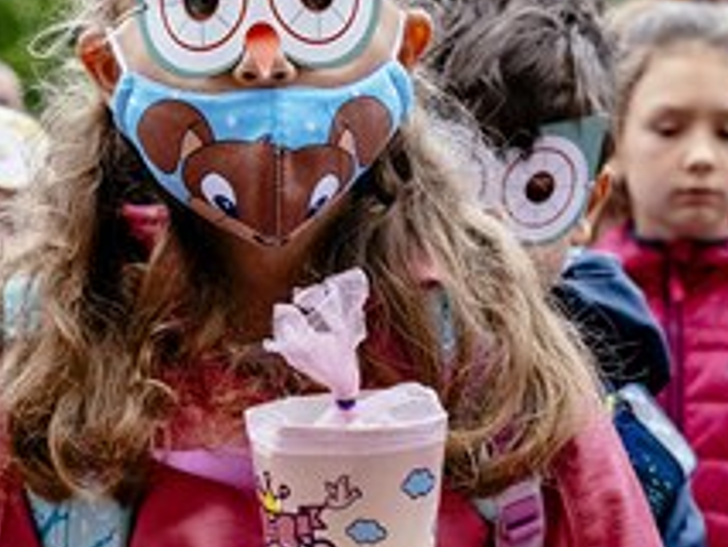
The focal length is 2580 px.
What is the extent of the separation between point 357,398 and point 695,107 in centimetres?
231

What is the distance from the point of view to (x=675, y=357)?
177 inches

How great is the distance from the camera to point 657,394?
407 centimetres

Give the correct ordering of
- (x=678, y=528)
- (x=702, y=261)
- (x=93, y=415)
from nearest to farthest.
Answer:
(x=93, y=415)
(x=678, y=528)
(x=702, y=261)

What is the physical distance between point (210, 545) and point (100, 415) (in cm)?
17

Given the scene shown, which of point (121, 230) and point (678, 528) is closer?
point (121, 230)

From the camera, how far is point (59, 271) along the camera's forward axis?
2745mm

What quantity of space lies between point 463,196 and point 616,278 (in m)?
0.97

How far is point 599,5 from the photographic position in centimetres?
402

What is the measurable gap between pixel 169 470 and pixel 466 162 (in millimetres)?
888

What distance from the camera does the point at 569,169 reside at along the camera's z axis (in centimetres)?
364

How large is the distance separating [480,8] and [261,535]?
1386 mm

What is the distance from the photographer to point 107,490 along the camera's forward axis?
101 inches

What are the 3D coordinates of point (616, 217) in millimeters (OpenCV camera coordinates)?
(467, -104, 4789)

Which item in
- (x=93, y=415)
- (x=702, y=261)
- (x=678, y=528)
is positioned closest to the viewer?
(x=93, y=415)

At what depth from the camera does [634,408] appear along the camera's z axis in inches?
141

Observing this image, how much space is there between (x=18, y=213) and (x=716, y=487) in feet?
6.15

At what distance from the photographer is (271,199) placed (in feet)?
8.47

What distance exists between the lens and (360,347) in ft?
8.83

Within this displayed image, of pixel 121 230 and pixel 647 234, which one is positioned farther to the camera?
pixel 647 234

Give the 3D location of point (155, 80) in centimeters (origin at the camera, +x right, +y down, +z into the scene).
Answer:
(-21, -20, 262)

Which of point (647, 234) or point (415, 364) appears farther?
point (647, 234)

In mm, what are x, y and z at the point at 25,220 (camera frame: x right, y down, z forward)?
(-379, -60, 2883)
